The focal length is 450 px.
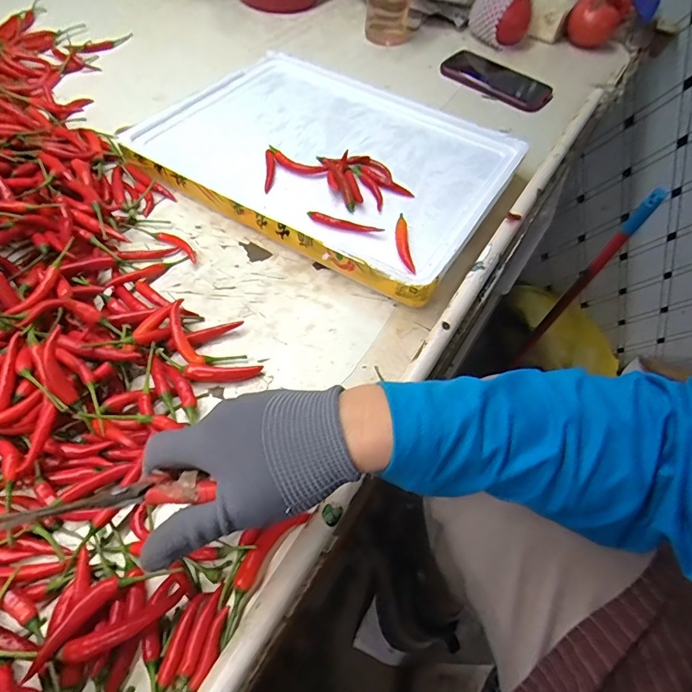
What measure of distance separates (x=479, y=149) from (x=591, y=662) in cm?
53.0

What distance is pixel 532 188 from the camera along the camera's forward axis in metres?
0.550

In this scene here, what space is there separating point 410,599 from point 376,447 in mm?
480

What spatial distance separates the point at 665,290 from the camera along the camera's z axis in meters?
1.277

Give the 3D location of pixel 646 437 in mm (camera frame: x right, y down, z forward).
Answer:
(175, 53, 264)

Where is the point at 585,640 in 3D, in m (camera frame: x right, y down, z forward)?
(0.168, 0.207, 0.318)

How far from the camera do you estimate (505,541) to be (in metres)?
0.336

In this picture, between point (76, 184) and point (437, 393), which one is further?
point (76, 184)

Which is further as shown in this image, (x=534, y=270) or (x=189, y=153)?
(x=534, y=270)

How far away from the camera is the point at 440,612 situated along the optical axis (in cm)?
59.1

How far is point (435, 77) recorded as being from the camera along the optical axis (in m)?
0.740

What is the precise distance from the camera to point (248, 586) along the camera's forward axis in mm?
296

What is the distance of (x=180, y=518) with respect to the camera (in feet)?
0.752

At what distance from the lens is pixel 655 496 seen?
278mm

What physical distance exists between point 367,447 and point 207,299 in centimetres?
26.4

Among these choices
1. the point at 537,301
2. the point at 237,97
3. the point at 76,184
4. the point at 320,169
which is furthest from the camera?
the point at 537,301

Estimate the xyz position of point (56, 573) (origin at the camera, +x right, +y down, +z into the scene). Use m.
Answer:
(-0.189, 0.149, 0.296)

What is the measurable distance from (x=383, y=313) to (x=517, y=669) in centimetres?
31.1

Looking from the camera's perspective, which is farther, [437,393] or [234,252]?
[234,252]

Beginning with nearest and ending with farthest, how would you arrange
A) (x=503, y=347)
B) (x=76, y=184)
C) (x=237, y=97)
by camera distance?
(x=76, y=184) → (x=237, y=97) → (x=503, y=347)

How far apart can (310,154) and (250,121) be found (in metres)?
0.104

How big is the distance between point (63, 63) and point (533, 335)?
3.958 feet

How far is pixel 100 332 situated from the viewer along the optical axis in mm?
386
